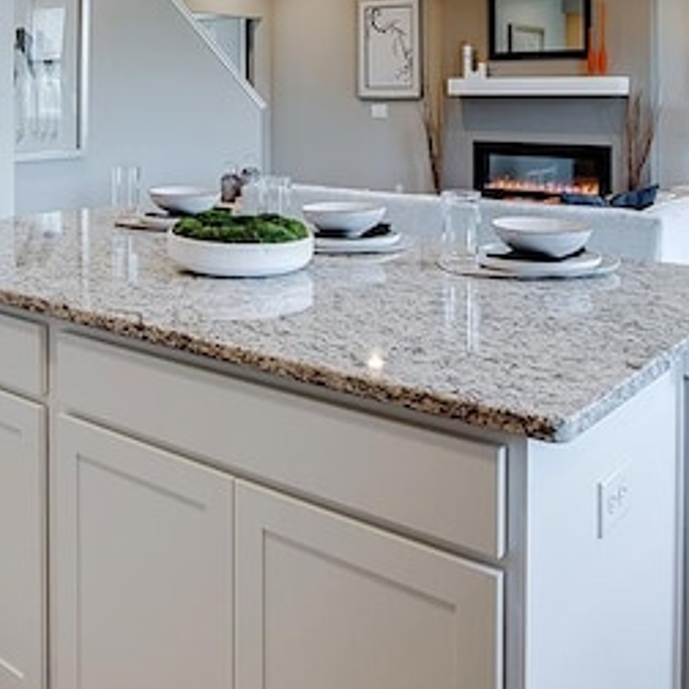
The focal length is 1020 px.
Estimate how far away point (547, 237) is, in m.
1.912
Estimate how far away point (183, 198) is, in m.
2.655
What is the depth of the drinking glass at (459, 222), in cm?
206.1
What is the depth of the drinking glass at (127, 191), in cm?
269.3
